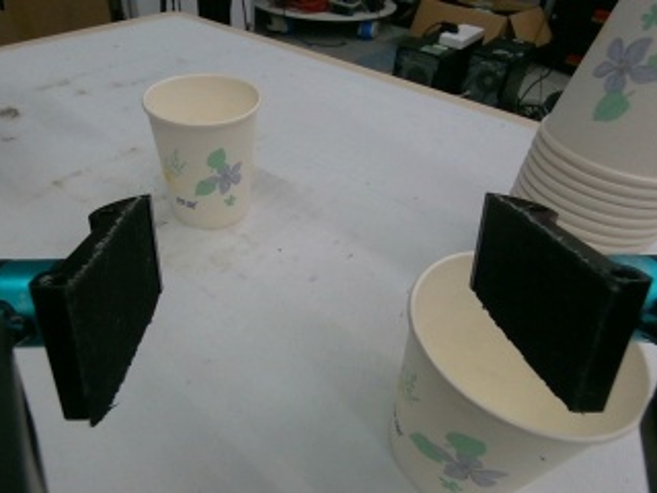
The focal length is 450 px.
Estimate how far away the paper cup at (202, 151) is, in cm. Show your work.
Real size ≈ 9.9 cm
Opposite edges: (202, 74), (202, 226)
Size in pixels = 226 − 74 = 152 px
Depth = focal length × real size ÷ size in pixels = 450 × 9.9 ÷ 152 = 29.3 cm
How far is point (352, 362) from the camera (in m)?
0.22
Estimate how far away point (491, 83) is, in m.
1.64
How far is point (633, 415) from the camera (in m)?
0.12
